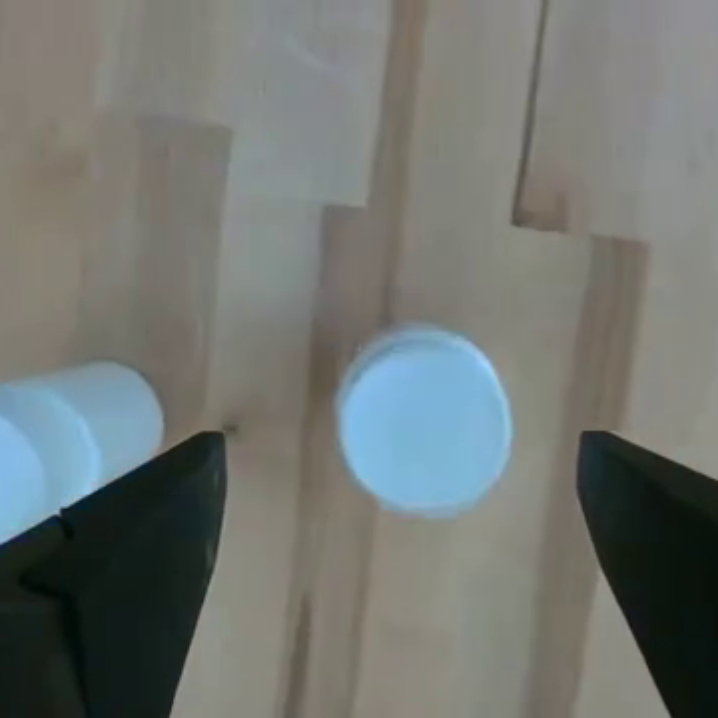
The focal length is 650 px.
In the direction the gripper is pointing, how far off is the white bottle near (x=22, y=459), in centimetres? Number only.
2.4
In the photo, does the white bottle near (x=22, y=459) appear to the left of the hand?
yes
